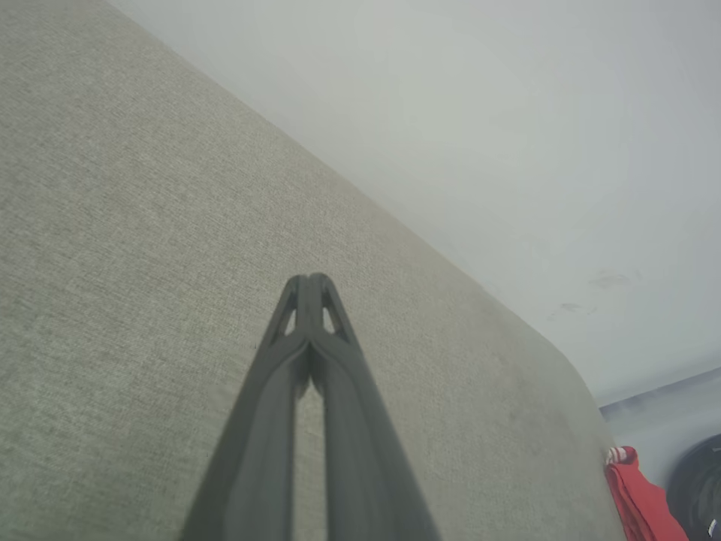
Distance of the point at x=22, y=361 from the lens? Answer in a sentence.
Relative to the camera, the point at x=22, y=361 sits at a depth of 132 mm.
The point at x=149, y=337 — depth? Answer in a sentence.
The point at x=149, y=337 appears at a camera distance of 172 mm.
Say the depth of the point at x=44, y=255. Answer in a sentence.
Measured from the camera, the point at x=44, y=255 is 156 mm away.
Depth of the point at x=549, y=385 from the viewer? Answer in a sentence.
The distance from the camera to the point at x=549, y=385 is 503 mm.
